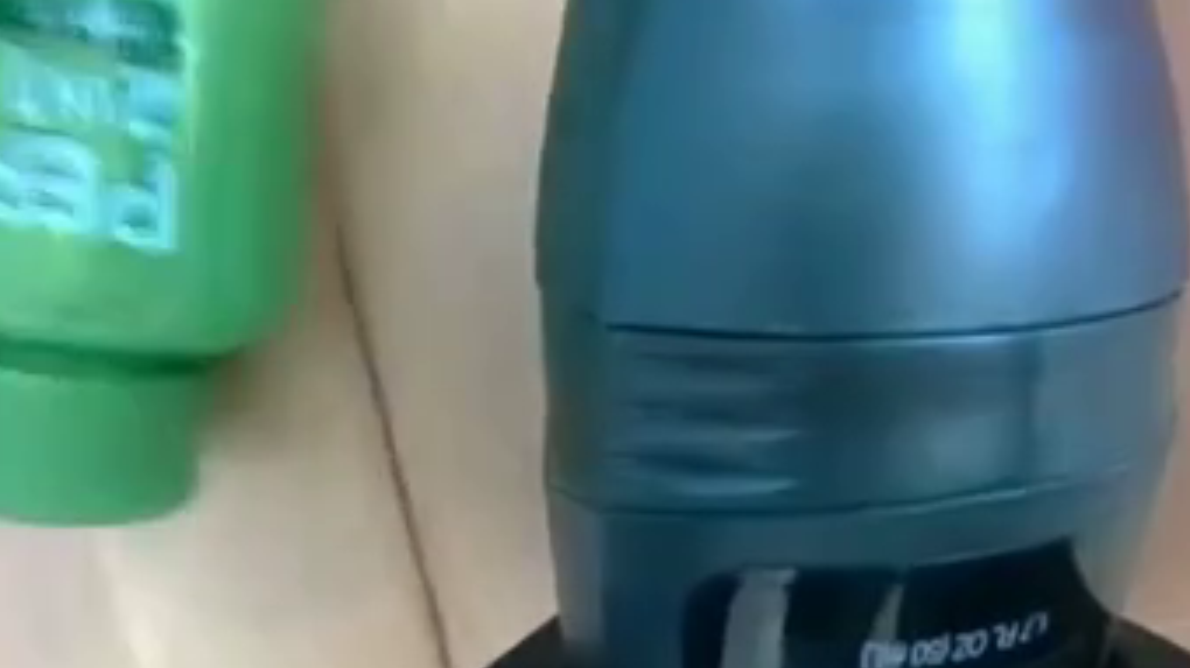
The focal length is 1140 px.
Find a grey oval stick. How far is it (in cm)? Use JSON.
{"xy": [852, 382], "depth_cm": 6.8}
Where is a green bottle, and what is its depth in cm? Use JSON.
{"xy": [64, 138], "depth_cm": 9.4}
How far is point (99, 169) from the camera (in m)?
0.095
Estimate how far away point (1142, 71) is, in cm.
7.3
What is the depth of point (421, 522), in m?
0.128
